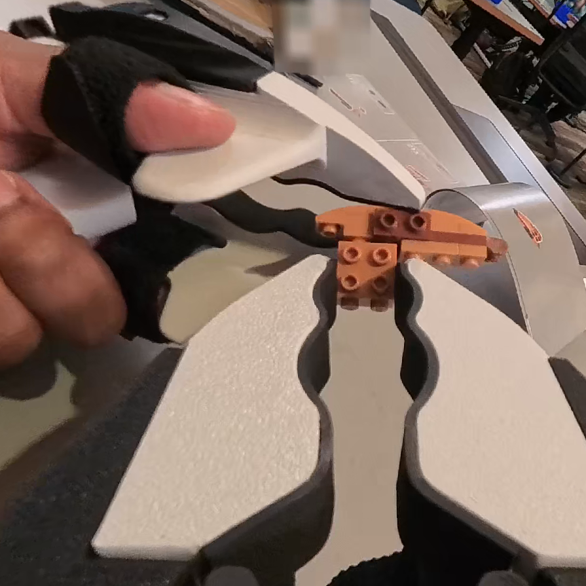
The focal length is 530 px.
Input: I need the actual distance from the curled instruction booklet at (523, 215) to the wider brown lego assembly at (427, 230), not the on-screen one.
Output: 274 millimetres.
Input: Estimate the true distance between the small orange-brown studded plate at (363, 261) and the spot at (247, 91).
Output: 56 millimetres.
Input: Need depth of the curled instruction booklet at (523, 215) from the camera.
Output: 375 millimetres.
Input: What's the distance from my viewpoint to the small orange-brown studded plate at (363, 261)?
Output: 139 millimetres.
